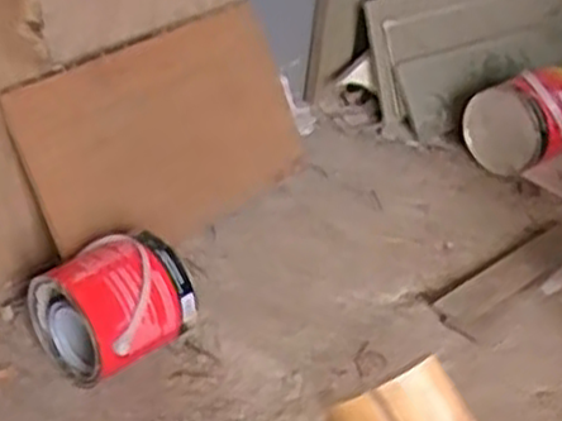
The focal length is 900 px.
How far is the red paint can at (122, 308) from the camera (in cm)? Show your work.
Edge pixels: (39, 344), (182, 263)
Real size ≈ 21.4 cm
Size in the image = √((182 - 39)² + (344 - 263)²) = 164 px
Distance from the camera = focal length × real size / size in the image = 900 × 21.4 / 164 = 117.4 cm
